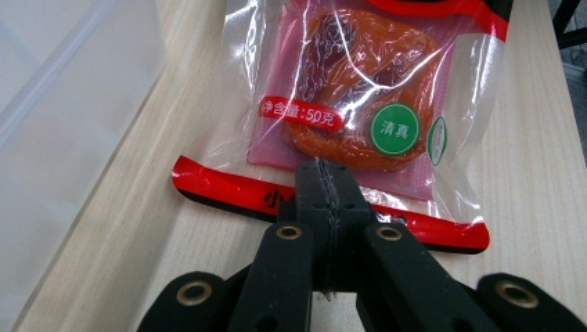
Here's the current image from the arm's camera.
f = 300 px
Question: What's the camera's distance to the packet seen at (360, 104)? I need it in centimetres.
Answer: 10.8 cm

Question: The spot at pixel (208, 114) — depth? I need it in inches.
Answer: 4.9 in

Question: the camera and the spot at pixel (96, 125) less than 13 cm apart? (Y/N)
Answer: Y

